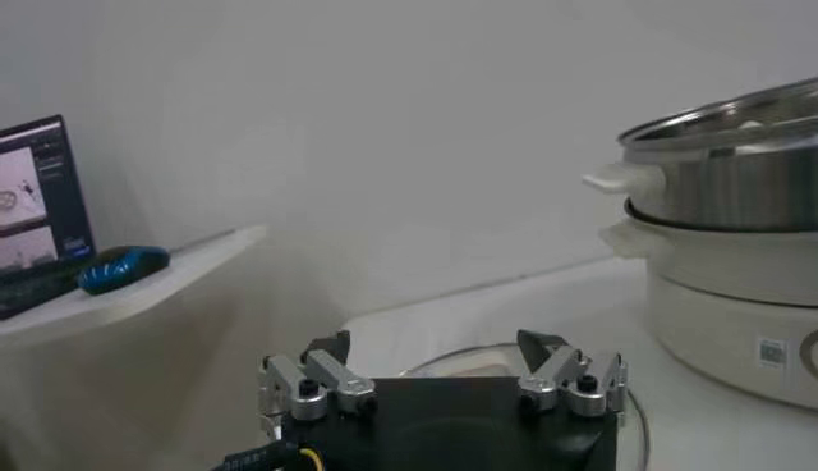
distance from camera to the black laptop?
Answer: 65.5 cm.
